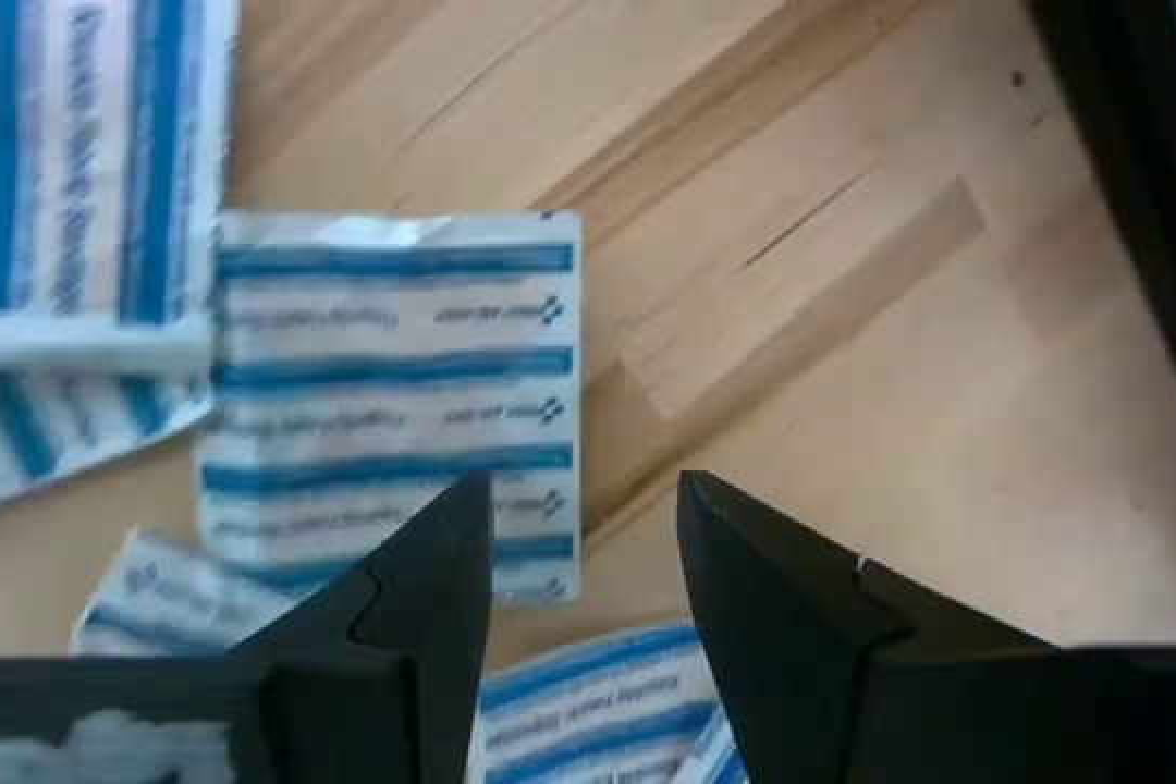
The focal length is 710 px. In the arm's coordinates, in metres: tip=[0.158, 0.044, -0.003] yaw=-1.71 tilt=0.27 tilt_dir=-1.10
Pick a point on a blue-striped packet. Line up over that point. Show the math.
Blue-striped packet: at (397, 393)
Going straight down, the gripper lands at: (582, 488)
Error right in the picture ≈ -0.030 m
Error up in the picture ≈ 0.018 m
Picture right, in the arm's axes = (cos(yaw), sin(yaw)) = (cos(-1.71), sin(-1.71)) = (-0.139, -0.990)
Picture up, in the arm's axes = (-sin(yaw), cos(yaw)) = (0.990, -0.139)
Move = error right · picture right + error up · picture up = -0.030 · (-0.139, -0.990) + 0.018 · (0.990, -0.139) = (0.022, 0.027) m
New position = tip + move = (0.158, 0.044) + (0.022, 0.027) = (0.180, 0.071) m
Distance to move = √(0.022² + 0.027²) = 0.035 m
Lined up before moving (within 0.02 m)? 0.035 ≥ 0.02, so no
